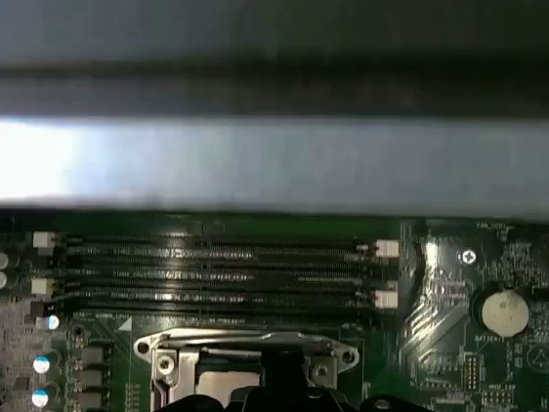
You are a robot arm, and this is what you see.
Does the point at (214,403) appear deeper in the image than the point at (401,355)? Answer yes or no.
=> no
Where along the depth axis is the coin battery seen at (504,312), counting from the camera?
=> 169 millimetres
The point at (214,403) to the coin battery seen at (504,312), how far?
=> 132 millimetres
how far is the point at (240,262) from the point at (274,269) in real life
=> 16 millimetres
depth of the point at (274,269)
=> 176 millimetres
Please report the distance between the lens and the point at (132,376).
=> 174 millimetres
